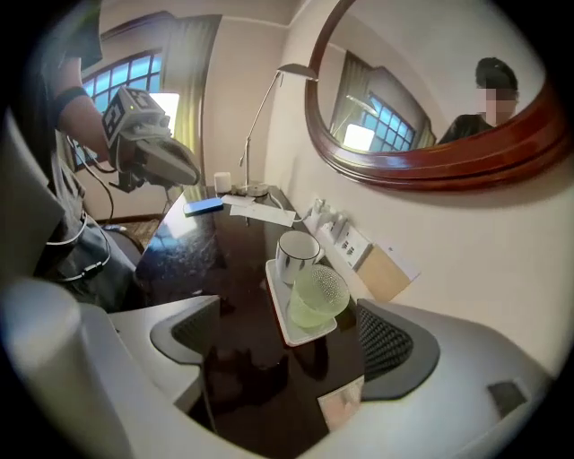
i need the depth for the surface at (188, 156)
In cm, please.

Approximately 16.8 cm.

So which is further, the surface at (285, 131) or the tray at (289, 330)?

That would be the surface at (285, 131).

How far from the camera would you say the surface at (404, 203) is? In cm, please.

Approximately 19.1 cm.

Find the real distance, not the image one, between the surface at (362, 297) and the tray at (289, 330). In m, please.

That's roughly 0.192 m.

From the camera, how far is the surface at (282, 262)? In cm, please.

Maybe 23.2 cm.

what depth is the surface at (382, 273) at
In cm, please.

It's about 23.5 cm away.

